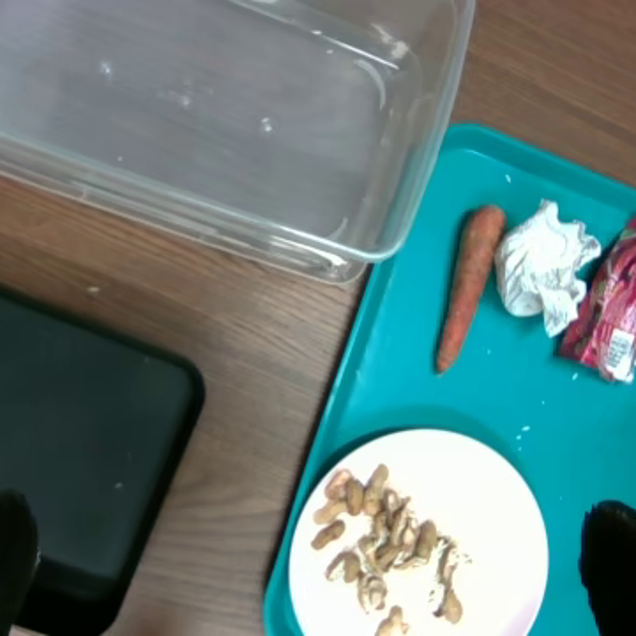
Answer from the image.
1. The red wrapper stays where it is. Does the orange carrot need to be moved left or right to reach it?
right
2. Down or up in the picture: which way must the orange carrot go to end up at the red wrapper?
down
